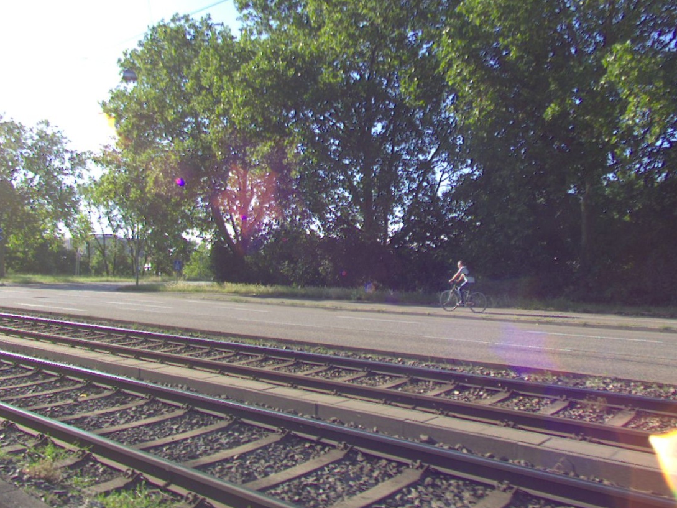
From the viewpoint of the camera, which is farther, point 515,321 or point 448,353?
point 515,321

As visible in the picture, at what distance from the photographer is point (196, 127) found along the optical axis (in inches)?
1541

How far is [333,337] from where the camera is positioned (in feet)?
43.7

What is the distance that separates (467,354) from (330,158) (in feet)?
59.7

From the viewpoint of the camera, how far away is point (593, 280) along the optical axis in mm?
24104

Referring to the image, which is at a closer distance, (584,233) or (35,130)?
(584,233)

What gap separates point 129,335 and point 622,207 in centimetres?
1977

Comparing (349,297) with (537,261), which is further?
(349,297)

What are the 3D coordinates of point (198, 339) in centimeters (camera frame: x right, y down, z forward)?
(-276, 162, 1205)

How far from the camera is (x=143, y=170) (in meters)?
38.3

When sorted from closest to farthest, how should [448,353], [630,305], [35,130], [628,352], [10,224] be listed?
[448,353], [628,352], [630,305], [10,224], [35,130]

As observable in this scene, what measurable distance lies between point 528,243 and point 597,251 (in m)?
2.69

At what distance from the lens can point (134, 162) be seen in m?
37.7

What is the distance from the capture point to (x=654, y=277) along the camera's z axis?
74.5ft

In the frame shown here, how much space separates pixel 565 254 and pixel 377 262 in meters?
8.97

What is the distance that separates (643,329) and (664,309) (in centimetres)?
617

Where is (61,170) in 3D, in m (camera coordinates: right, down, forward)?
(-25.25, -7.43, 55.12)

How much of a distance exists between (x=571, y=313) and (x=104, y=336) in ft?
50.3

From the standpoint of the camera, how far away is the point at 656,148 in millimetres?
20335

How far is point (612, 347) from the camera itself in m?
12.6

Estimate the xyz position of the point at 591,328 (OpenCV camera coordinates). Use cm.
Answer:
(703, 203, 1771)

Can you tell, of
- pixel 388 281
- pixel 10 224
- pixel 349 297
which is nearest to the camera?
pixel 349 297

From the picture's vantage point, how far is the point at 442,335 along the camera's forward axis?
1439 cm
